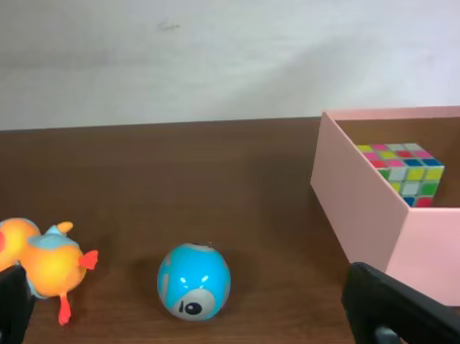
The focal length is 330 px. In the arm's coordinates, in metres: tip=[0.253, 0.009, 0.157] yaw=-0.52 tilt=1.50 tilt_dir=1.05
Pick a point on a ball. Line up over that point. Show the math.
Ball: at (194, 280)
Where the gripper would land: below the picture
Offset right in the picture ≈ -0.001 m
Offset up in the picture ≈ 0.101 m
Picture right, in the arm's axes = (cos(yaw), sin(yaw)) = (cos(-0.52), sin(-0.52)) = (0.868, -0.497)
Picture up, in the arm's axes = (-sin(yaw), cos(yaw)) = (0.497, 0.868)
Move = offset right × picture right + offset up × picture up = -0.001 × (0.868, -0.497) + 0.101 × (0.497, 0.868) = (0.049, 0.088) m
New position = tip + move = (0.253, 0.009) + (0.049, 0.088) = (0.302, 0.097) m
Length of the move = √(0.049² + 0.088²) = 0.101 m
Lined up already (within 0.02 m)? 0.101 ≥ 0.02, so no
